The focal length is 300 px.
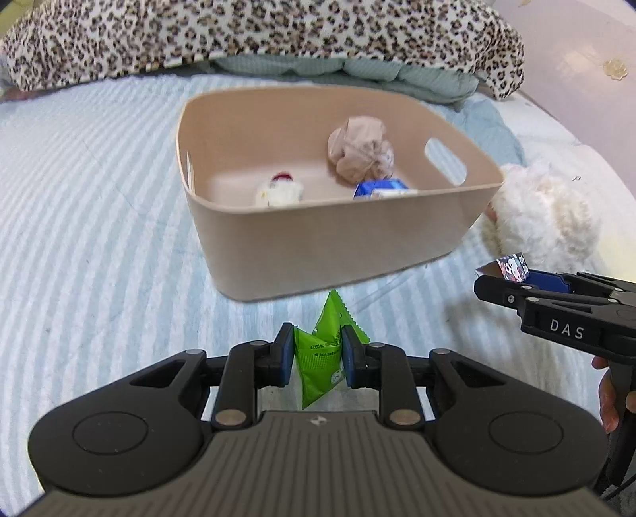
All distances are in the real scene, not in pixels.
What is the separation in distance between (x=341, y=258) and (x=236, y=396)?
163mm

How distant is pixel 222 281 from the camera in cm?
21.7

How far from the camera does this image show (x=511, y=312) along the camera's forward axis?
0.941ft

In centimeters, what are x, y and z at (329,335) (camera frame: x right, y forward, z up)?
(0.6, 14.3, -3.8)

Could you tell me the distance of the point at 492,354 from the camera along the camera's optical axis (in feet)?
0.820

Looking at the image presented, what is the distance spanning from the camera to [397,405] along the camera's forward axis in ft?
0.211

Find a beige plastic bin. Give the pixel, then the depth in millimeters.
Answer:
(338,242), 202 millimeters

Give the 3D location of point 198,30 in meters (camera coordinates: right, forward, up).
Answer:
(-0.240, 0.426, 0.459)

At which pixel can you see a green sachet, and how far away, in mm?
(320, 358), 132 mm

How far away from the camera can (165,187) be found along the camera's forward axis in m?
0.299

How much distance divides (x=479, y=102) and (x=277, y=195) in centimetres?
69.6

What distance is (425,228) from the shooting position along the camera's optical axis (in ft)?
0.761

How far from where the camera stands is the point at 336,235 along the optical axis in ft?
0.635

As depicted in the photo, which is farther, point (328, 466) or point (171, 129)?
point (171, 129)

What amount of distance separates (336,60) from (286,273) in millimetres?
602

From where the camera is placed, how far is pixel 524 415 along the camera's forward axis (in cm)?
5.0

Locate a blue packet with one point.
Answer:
(382, 188)

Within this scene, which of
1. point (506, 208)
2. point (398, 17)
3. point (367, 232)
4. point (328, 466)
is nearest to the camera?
point (328, 466)

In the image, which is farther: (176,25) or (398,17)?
(398,17)

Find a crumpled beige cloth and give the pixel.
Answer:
(359, 149)

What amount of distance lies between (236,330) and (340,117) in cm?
27.1

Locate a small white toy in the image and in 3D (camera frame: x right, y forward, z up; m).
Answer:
[278,192], at (-0.037, 0.271, 0.062)
